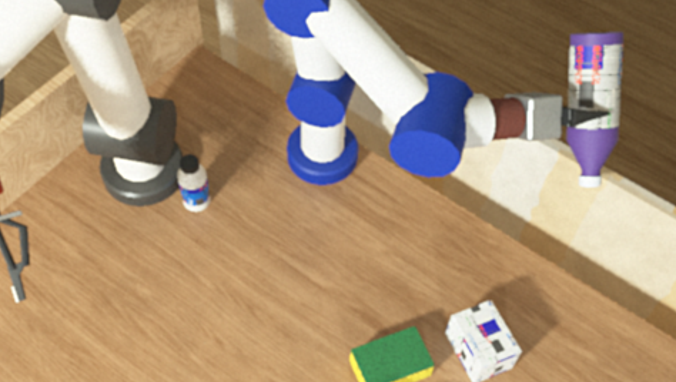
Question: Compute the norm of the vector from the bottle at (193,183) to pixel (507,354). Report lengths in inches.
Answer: It comes to 21.1 inches.

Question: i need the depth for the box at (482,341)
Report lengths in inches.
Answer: Roughly 45.6 inches.

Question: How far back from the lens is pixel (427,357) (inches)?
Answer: 45.9 inches.

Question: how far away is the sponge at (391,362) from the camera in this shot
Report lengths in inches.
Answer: The camera is 45.6 inches from the sponge at (391,362).

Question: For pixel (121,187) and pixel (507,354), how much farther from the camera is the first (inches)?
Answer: Depth difference is 6.8 inches.

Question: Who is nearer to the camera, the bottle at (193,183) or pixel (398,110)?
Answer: Should be pixel (398,110).

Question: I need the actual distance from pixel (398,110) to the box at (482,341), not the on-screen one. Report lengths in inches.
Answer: approx 13.9 inches

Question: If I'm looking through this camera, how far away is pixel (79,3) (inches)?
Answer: I'd say 36.4 inches.

